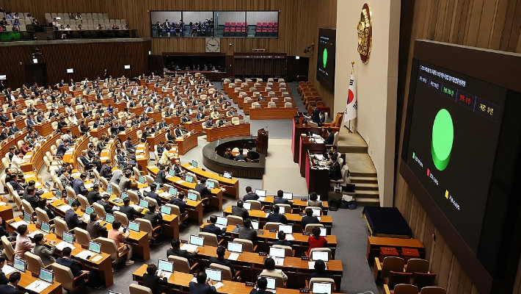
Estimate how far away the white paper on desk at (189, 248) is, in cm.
857.0
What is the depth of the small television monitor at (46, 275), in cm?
719.9
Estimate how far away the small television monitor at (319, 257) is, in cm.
814.1
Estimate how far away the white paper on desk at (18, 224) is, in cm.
961.7
